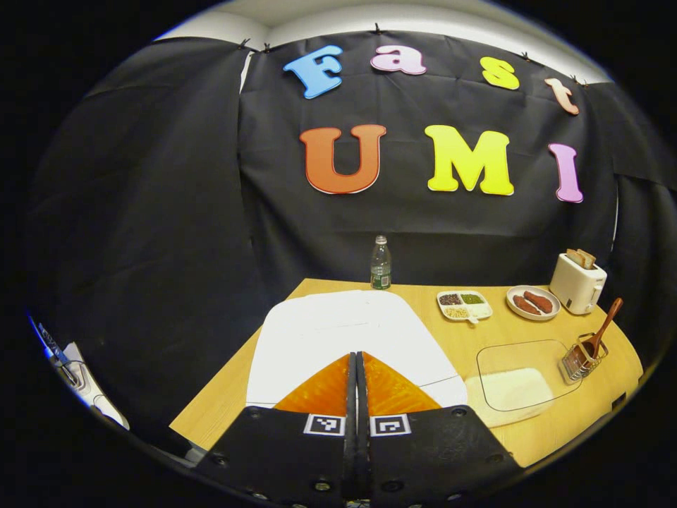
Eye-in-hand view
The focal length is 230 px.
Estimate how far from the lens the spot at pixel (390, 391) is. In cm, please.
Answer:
The distance from the camera to the spot at pixel (390, 391) comes out to 9.2 cm.
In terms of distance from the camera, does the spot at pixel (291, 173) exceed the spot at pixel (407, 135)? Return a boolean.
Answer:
true
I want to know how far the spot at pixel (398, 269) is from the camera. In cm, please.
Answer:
The spot at pixel (398, 269) lies at roughly 83.6 cm from the camera.
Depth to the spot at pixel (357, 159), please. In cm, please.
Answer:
From the viewpoint of this photo, the spot at pixel (357, 159) is 74.8 cm away.
